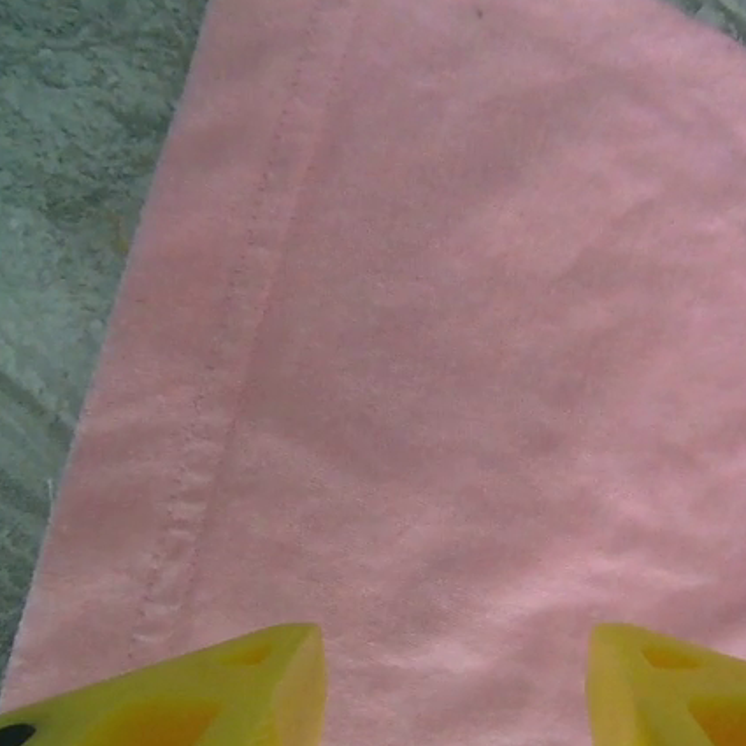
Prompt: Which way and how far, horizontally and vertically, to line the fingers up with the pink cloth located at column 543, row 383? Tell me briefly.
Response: Translate 2 cm to the right and 2 cm up.

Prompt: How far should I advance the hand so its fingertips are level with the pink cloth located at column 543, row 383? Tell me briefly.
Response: I'd say 5 cm.

